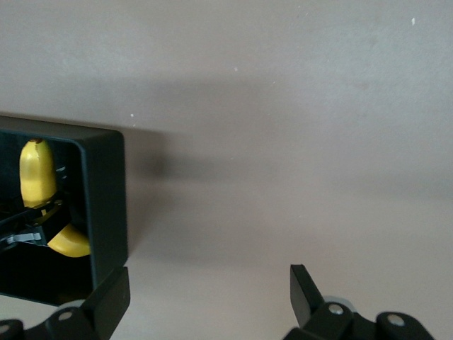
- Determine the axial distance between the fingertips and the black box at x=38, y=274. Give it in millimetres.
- Close to 243mm.
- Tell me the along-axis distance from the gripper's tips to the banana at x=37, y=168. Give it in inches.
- 7.3in.
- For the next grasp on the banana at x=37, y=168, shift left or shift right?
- Left, as far as I can tell.
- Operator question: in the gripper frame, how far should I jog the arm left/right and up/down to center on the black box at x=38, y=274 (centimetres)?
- To center the black box at x=38, y=274 on the tool axis, the gripper moves 27.9cm to the left and 12.8cm down.
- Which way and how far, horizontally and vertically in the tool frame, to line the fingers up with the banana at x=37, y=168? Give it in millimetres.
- To center the banana at x=37, y=168 on the tool axis, the gripper moves 227mm to the left and 43mm up.
